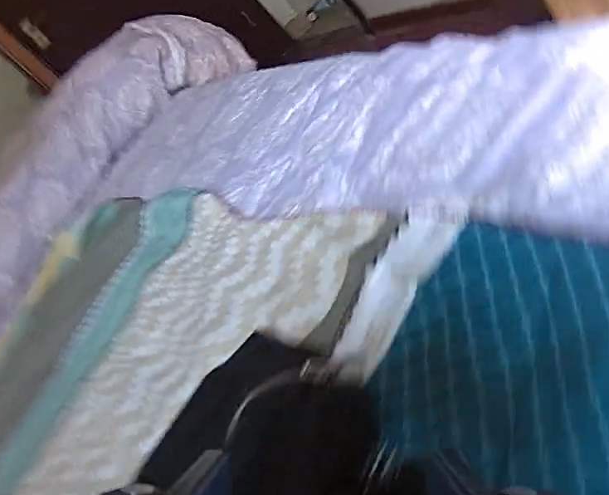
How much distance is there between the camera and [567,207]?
241mm

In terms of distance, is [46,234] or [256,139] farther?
[46,234]

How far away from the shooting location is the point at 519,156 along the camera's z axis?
0.926ft

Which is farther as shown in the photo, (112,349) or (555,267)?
(112,349)

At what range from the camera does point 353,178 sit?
34.5cm

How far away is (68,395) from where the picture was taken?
46.9 centimetres

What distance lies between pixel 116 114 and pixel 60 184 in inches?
6.17

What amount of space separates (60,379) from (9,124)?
6.143ft

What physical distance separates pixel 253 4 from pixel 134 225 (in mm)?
2400

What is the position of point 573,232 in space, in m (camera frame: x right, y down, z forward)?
(0.107, -0.008, 0.230)

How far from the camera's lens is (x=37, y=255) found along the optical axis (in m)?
0.906

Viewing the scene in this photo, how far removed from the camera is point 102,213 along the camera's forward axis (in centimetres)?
77.0

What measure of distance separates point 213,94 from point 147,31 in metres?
0.376

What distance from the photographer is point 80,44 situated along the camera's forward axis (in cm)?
232.1

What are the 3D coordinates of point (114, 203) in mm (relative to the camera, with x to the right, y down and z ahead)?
(-244, -61, 774)

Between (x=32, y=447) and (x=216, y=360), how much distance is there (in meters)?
0.251

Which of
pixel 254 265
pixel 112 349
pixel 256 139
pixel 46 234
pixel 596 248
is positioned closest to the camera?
pixel 596 248

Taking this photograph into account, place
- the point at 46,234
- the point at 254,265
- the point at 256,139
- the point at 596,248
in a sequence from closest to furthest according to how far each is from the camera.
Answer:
1. the point at 596,248
2. the point at 254,265
3. the point at 256,139
4. the point at 46,234

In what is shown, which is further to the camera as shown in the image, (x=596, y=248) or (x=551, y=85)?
(x=551, y=85)

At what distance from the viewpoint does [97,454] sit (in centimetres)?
35.7

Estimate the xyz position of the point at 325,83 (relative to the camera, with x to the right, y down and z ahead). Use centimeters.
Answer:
(1.7, -13.6, 49.9)

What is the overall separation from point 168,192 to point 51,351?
0.200m

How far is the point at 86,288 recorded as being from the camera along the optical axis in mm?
611
